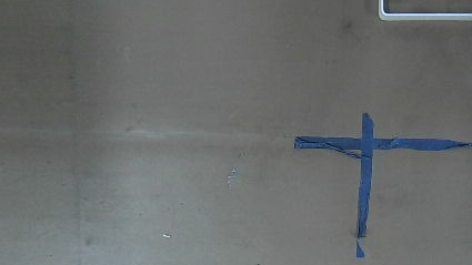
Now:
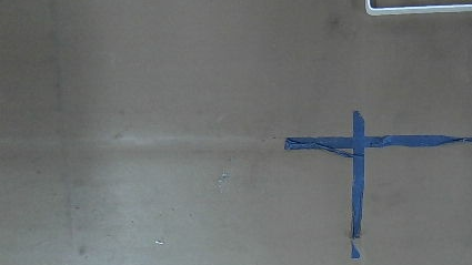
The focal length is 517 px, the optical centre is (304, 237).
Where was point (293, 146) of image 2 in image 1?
[303, 145]
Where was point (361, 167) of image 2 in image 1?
[369, 169]
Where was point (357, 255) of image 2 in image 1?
[361, 254]
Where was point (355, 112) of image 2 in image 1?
[365, 114]
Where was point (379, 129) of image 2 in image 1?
[387, 131]
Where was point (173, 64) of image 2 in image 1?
[188, 60]
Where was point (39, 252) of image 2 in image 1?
[46, 241]
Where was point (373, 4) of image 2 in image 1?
[386, 10]
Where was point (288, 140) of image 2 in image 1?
[298, 139]
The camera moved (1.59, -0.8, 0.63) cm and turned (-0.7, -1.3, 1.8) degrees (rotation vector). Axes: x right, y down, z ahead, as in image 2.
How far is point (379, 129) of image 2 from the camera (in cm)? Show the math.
Match in image 1: (387, 131)
Lens distortion: small
Corrected for the turn = (387, 131) rotated by (0.7, 1.3, -1.8) degrees = (396, 121)
Parallax in x = 396 − 379 = 17 px
Pixels from centre = 396 − 304 = 92 px
Depth = (focal length × move right − pixels from centre × move ahead) ÷ parallax = (517 × 1.59 − 92 × 0.63) ÷ 17 = (822.03 − 57.96) ÷ 17 = 764.07 ÷ 17 = 44.9 cm
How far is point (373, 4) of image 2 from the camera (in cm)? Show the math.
Match in image 1: (386, 10)
Lens distortion: small
Corrected for the turn = (386, 10) rotated by (0.7, 1.3, -1.8) degrees = (391, -1)
Parallax in x = 391 − 373 = 18 px
Pixels from centre = 391 − 304 = 87 px
Depth = (focal length × move right − pixels from centre × move ahead) ÷ parallax = (517 × 1.59 − 87 × 0.63) ÷ 18 = (822.03 − 54.81) ÷ 18 = 767.22 ÷ 18 = 42.6 cm
